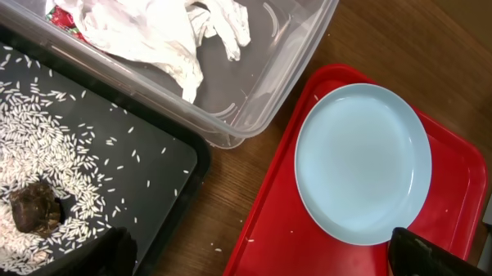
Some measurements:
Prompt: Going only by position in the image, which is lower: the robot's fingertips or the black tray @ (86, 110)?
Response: the robot's fingertips

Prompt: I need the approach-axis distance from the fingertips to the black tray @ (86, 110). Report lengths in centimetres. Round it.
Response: 16 centimetres

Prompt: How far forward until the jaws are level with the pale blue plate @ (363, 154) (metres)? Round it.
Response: 0.21 metres

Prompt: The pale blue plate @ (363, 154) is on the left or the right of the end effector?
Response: right

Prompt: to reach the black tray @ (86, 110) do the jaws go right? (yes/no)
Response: no

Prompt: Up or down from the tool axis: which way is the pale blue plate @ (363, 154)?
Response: down

